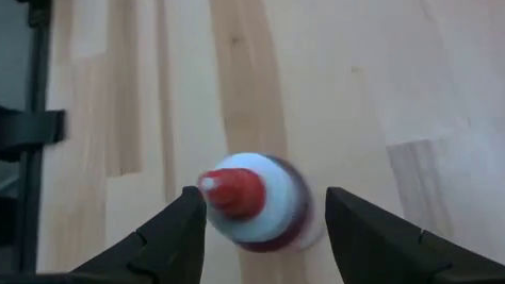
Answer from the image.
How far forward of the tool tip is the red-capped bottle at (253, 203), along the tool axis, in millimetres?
7 mm.
